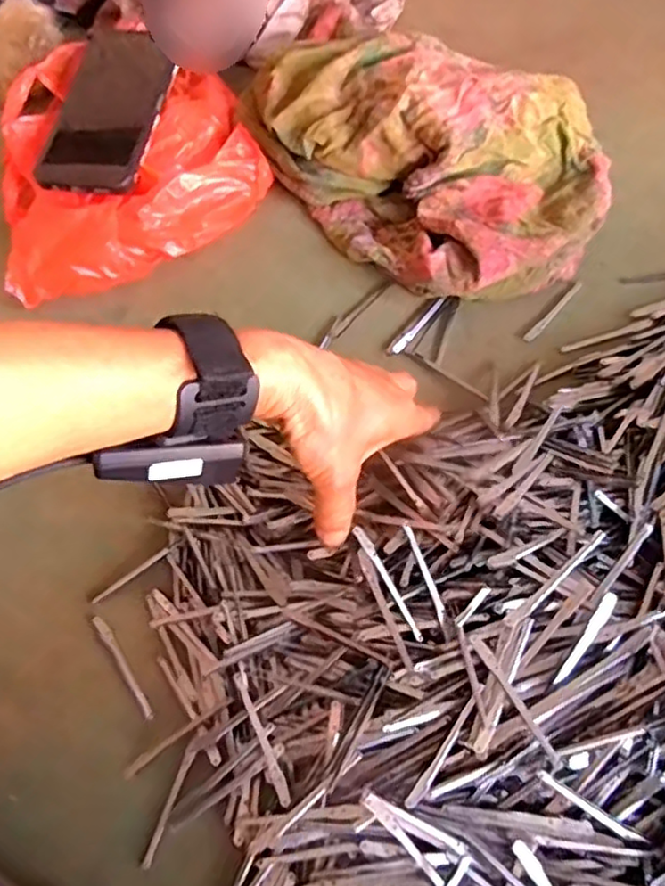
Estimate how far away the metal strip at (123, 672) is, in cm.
37.7
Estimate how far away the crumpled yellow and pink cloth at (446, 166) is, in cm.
51.0
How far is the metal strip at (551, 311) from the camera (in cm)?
47.5
